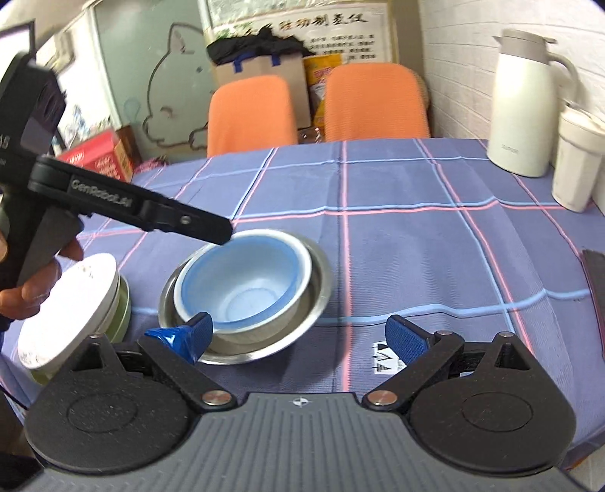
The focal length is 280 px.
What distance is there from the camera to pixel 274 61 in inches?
41.31

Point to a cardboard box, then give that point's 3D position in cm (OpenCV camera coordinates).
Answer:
[261, 66], at (-17.9, -80.0, 106.0)

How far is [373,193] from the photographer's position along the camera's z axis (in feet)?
1.209

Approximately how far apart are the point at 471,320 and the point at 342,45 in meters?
1.381

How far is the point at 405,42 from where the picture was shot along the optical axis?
1042 mm

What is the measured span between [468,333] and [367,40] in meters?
1.397

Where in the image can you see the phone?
(594, 280)

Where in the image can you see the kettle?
[525, 101]

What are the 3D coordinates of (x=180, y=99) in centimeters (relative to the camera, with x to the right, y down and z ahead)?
(-71.8, -87.0, 140.0)

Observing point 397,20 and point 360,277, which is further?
point 397,20

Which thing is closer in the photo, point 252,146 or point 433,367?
point 433,367

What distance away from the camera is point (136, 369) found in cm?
7.5

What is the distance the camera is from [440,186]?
361 millimetres

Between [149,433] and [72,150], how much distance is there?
73.4 cm

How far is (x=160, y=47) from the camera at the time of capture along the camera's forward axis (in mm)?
1181

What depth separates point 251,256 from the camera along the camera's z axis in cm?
21.1

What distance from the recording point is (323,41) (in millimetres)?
1104

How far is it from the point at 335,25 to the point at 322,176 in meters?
1.135

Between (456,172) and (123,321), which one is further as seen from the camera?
(456,172)

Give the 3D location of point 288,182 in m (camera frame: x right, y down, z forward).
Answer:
(-0.021, -0.100, 0.434)

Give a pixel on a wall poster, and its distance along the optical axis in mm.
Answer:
(302, 22), 1053 mm
